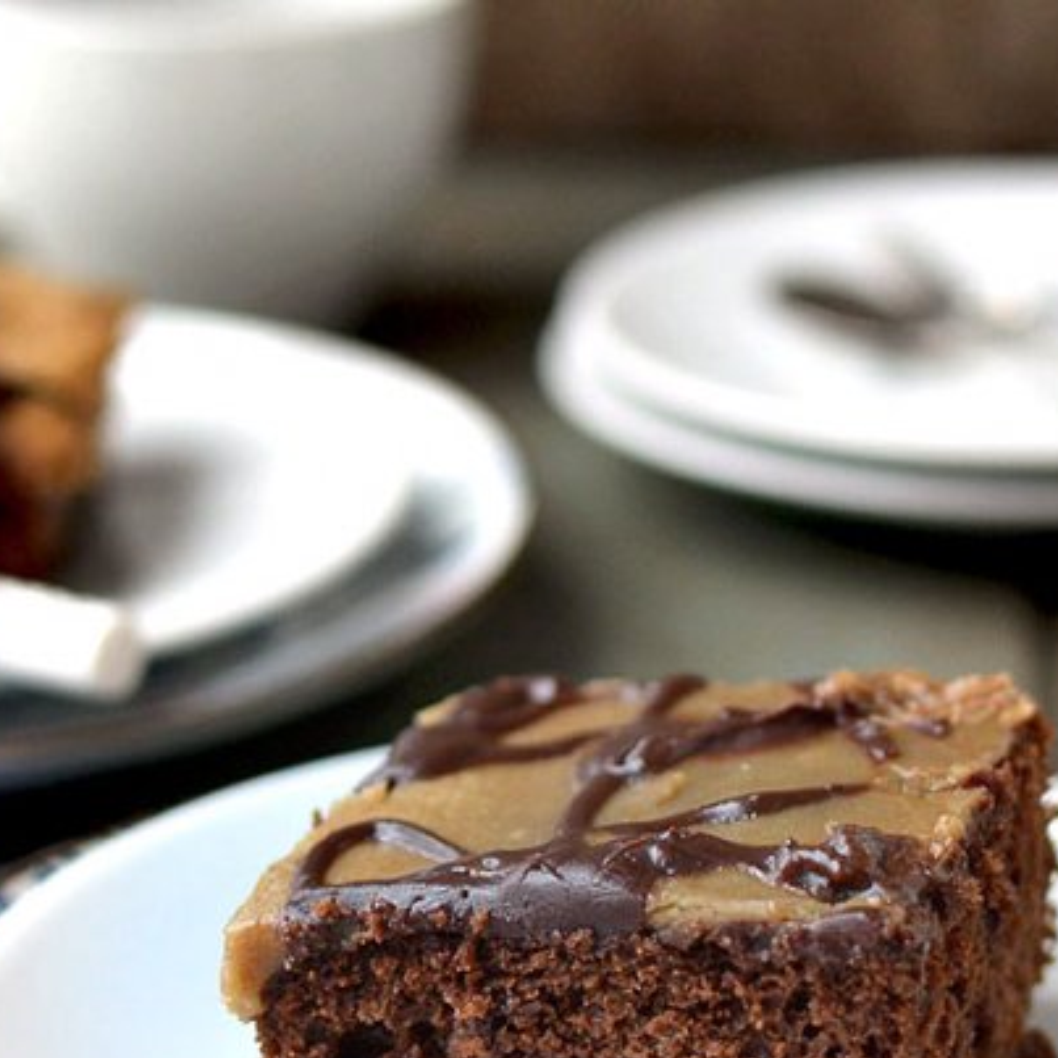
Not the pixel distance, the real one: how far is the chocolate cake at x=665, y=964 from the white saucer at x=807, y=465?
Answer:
In the real scene, the chocolate cake at x=665, y=964 and the white saucer at x=807, y=465 are separated by 9.0 inches, point to point.
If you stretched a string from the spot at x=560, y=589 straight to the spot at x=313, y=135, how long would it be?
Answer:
The real-world distance between the spot at x=560, y=589 and the spot at x=313, y=135 is approximately 5.5 inches.
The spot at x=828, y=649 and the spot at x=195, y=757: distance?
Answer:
A straight line from the spot at x=828, y=649 to the spot at x=195, y=757 would be 4.2 inches long.
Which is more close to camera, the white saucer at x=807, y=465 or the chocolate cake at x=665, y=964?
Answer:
The white saucer at x=807, y=465 and the chocolate cake at x=665, y=964 differ in depth, and the closer of them is the chocolate cake.
